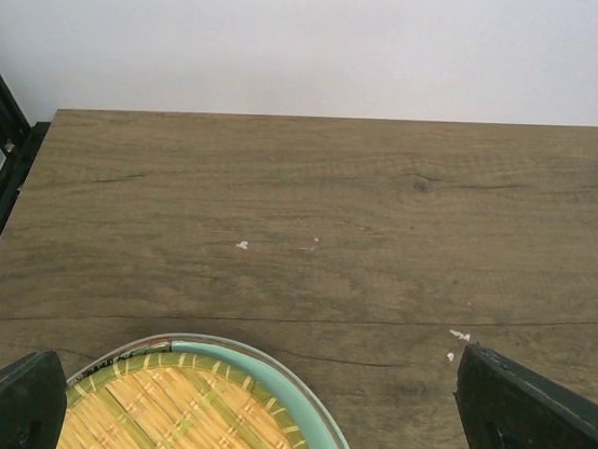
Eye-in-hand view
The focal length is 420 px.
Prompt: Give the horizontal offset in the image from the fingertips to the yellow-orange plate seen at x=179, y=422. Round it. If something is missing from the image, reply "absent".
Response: Roughly 5 cm to the left.

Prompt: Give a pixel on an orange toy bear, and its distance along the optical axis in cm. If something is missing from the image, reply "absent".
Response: absent

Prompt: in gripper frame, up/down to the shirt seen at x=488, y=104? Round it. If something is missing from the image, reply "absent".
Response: absent

